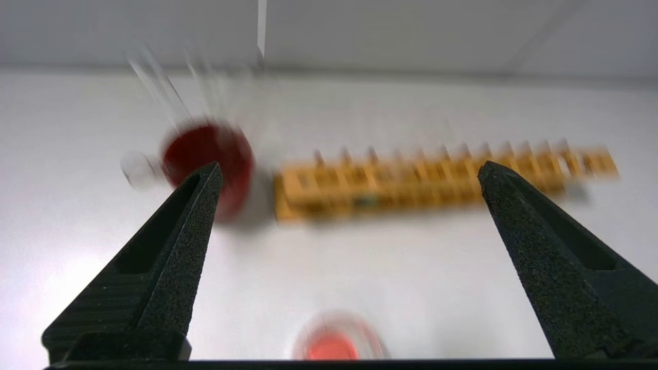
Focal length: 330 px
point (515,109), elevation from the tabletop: 0 millimetres
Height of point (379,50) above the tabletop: 50 millimetres
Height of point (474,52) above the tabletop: 53 millimetres
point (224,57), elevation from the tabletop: 24 millimetres
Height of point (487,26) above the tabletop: 99 millimetres
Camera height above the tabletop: 374 millimetres
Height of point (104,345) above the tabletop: 302 millimetres
